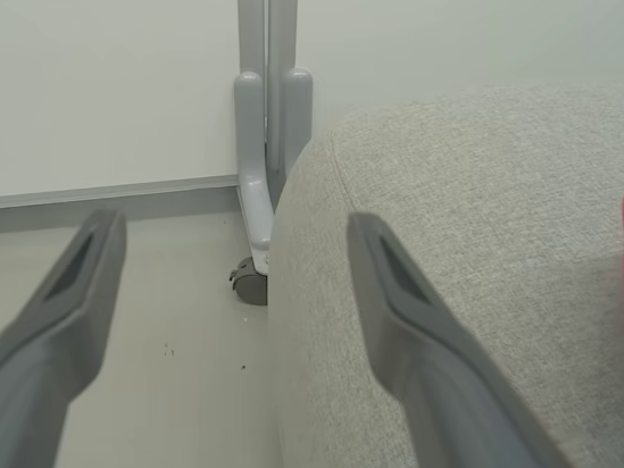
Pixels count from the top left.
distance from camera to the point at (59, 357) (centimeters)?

7.7 cm

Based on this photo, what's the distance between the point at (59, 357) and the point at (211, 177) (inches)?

29.3 in

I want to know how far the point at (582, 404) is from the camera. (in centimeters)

21.5 cm

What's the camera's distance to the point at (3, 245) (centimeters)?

76.3 cm

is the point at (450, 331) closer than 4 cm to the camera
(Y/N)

N

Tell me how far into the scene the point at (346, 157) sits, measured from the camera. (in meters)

0.379 m

